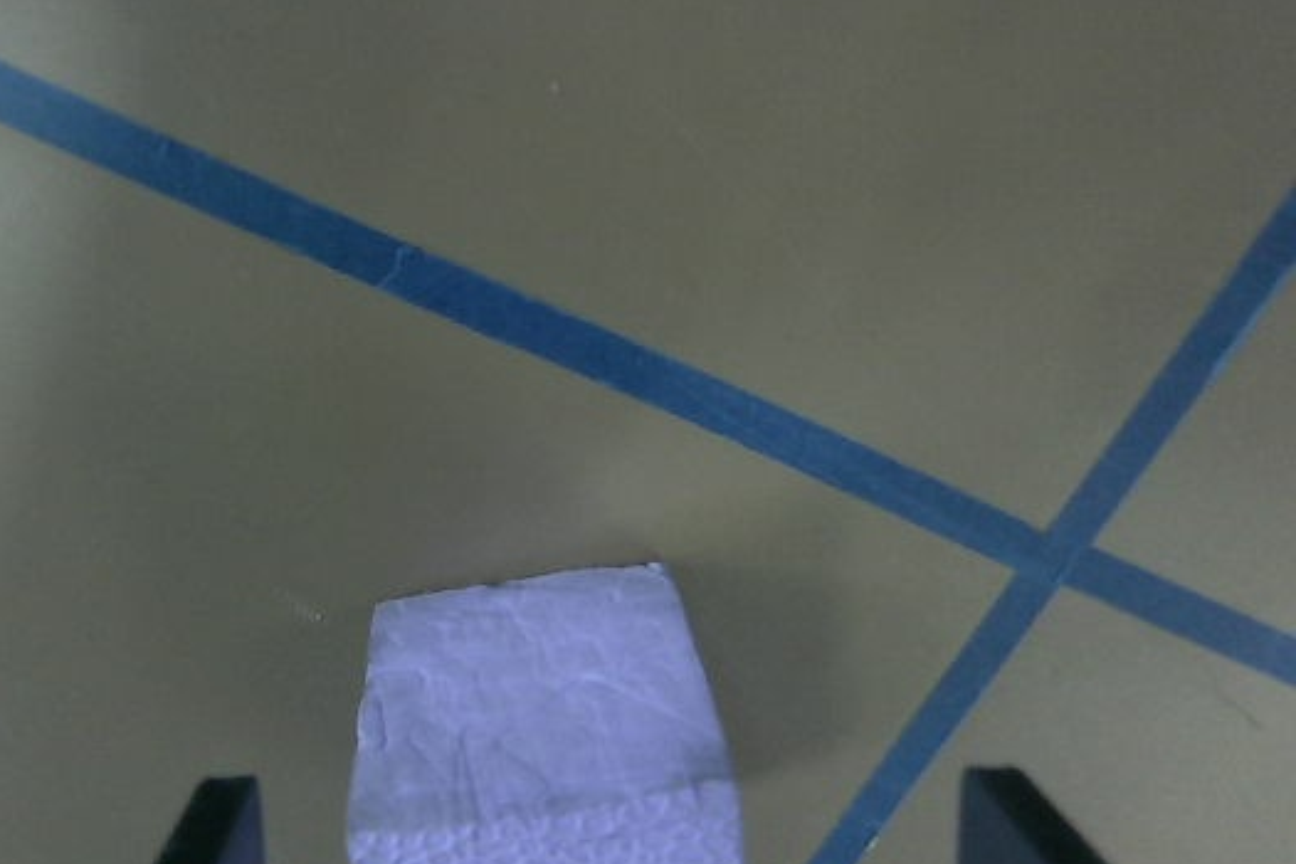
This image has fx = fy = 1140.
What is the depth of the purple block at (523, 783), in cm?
17.6
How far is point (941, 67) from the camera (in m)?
0.19
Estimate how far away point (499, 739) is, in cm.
18.5
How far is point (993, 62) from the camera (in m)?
0.19
